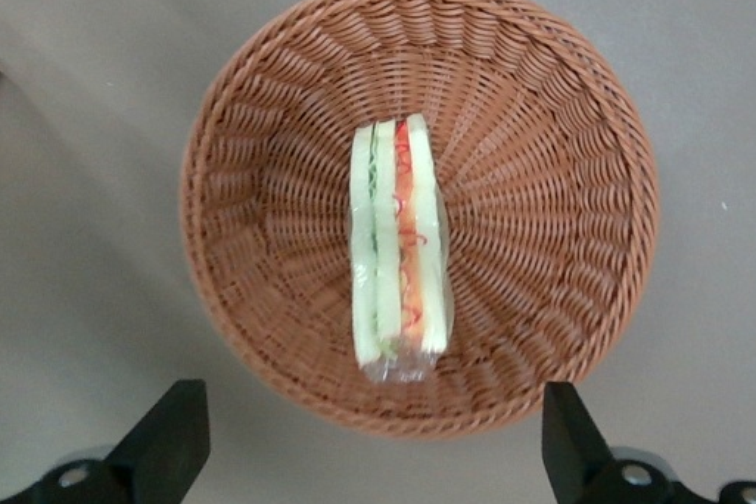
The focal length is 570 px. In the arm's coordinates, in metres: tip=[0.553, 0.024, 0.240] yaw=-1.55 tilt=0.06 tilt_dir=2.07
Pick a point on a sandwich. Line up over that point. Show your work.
Sandwich: pixel (400, 252)
Going straight down, the gripper lands at: (413, 252)
Offset right in the picture ≈ -0.007 m
Offset up in the picture ≈ 0.000 m
Picture right, in the arm's axes = (cos(yaw), sin(yaw)) = (cos(-1.55), sin(-1.55)) = (0.021, -1.000)
Picture up, in the arm's axes = (-sin(yaw), cos(yaw)) = (1.000, 0.021)
Move = offset right * picture right + offset up * picture up = -0.007 * (0.021, -1.000) + 0.000 * (1.000, 0.021) = (0.000, 0.007) m
New position = tip + move = (0.553, 0.024) + (0.000, 0.007) = (0.553, 0.031) m
Length of the move = sqrt(0.000^2 + 0.007^2) = 0.007 m
Lined up to begin with (within 0.02 m)? 0.007 < 0.02, so yes
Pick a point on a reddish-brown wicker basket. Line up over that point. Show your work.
Reddish-brown wicker basket: pixel (566, 109)
Going straight down, the gripper lands at: (413, 252)
Offset right in the picture ≈ 0.093 m
Offset up in the picture ≈ 0.073 m
Picture right, in the arm's axes = (cos(yaw), sin(yaw)) = (cos(-1.55), sin(-1.55)) = (0.021, -1.000)
Picture up, in the arm's axes = (-sin(yaw), cos(yaw)) = (1.000, 0.021)
Move = offset right * picture right + offset up * picture up = 0.093 * (0.021, -1.000) + 0.073 * (1.000, 0.021) = (0.075, -0.091) m
New position = tip + move = (0.553, 0.024) + (0.075, -0.091) = (0.628, -0.067) m
Length of the move = sqrt(0.075^2 + (-0.091)^2) = 0.118 m
Lined up to begin with (within 0.02 m)? 0.118 >= 0.02, so no
